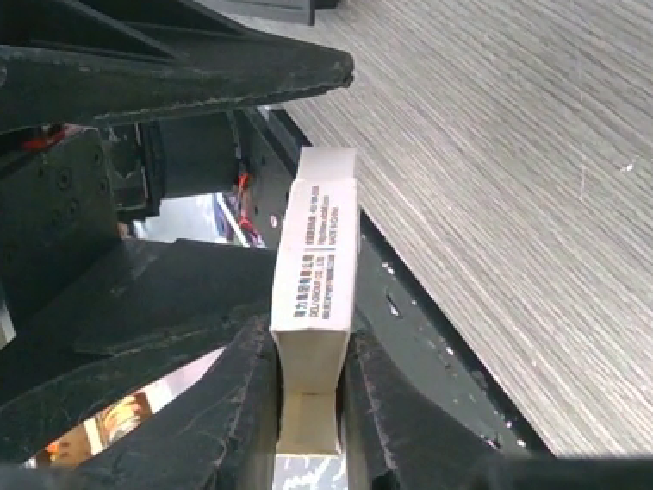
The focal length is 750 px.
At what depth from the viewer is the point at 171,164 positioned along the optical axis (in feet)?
1.586

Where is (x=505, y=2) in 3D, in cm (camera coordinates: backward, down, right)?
(-27.5, -8.9, 6.6)

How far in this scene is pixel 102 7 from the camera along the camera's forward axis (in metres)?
0.186

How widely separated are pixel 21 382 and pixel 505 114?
0.197 meters

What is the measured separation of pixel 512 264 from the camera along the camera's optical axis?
0.295m

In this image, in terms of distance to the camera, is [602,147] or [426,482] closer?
[426,482]

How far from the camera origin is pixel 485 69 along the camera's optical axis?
0.292 metres

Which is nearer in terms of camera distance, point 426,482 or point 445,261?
point 426,482

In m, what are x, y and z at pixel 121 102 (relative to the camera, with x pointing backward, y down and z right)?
(-0.153, -0.029, -0.042)

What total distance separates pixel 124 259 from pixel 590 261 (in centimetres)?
15.5

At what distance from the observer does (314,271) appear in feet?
0.459

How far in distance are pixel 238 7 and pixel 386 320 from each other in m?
0.211

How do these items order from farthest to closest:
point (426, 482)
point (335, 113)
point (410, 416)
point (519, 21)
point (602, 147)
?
point (335, 113) > point (519, 21) > point (602, 147) > point (410, 416) > point (426, 482)

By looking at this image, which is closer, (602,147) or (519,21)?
(602,147)

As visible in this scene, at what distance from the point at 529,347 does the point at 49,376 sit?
0.619 feet

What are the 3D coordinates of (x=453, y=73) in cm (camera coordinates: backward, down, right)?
(-30.8, -7.1, 5.3)

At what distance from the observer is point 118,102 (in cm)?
15.3

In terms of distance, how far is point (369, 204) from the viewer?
0.390 m

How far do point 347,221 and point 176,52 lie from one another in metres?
0.055

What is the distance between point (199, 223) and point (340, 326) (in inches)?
20.87

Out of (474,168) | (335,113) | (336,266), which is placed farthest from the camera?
(335,113)

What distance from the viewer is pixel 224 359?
11.8 cm

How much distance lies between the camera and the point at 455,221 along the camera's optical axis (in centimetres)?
32.5
